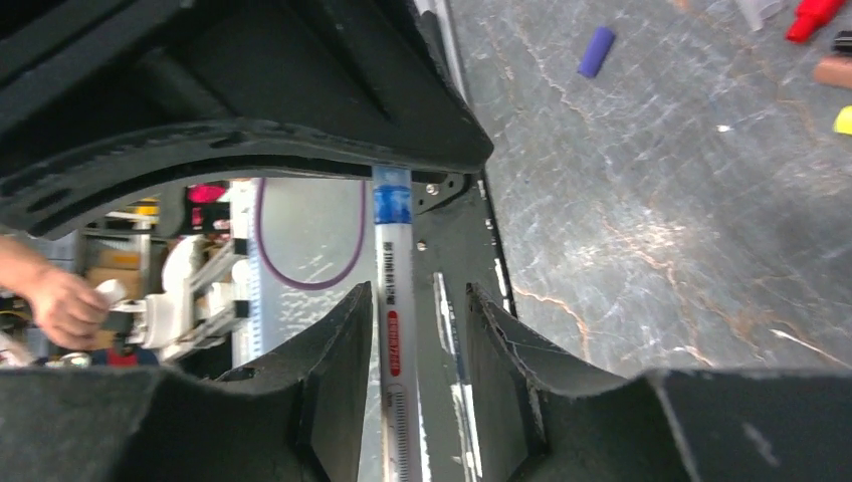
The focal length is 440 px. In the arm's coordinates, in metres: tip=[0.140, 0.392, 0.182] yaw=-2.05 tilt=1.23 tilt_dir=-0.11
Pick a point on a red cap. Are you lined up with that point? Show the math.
Red cap: pixel (806, 24)
Where the gripper would land if lowered straight down: (623, 304)
Offset right in the image ≈ 0.103 m
Offset up in the image ≈ 0.129 m
Image right, in the arm's axes = (cos(yaw), sin(yaw)) = (cos(-2.05), sin(-2.05)) = (-0.461, -0.887)
Image up, in the arm's axes = (-sin(yaw), cos(yaw)) = (0.887, -0.461)
Move = offset right * image right + offset up * image up = 0.103 * (-0.461, -0.887) + 0.129 * (0.887, -0.461) = (0.067, -0.151) m
New position = tip + move = (0.140, 0.392) + (0.067, -0.151) = (0.207, 0.241) m
Distance to move = sqrt(0.067^2 + (-0.151)^2) = 0.165 m
Lined up (within 0.02 m)? 0.165 >= 0.02, so no
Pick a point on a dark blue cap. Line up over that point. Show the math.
Dark blue cap: pixel (605, 35)
Where the gripper would land if lowered straight down: (623, 304)
Offset right in the image ≈ 0.007 m (measured in the arm's xy plane; from this camera angle, the point appears left of the landing spot)
Offset up in the image ≈ 0.177 m
Image right, in the arm's axes = (cos(yaw), sin(yaw)) = (cos(-2.05), sin(-2.05)) = (-0.461, -0.887)
Image up, in the arm's axes = (-sin(yaw), cos(yaw)) = (0.887, -0.461)
Move = offset right * image right + offset up * image up = 0.007 * (-0.461, -0.887) + 0.177 * (0.887, -0.461) = (0.154, -0.088) m
New position = tip + move = (0.140, 0.392) + (0.154, -0.088) = (0.294, 0.304) m
Distance to move = sqrt(0.154^2 + (-0.088)^2) = 0.177 m
Already lined up (within 0.02 m)? 0.177 >= 0.02, so no
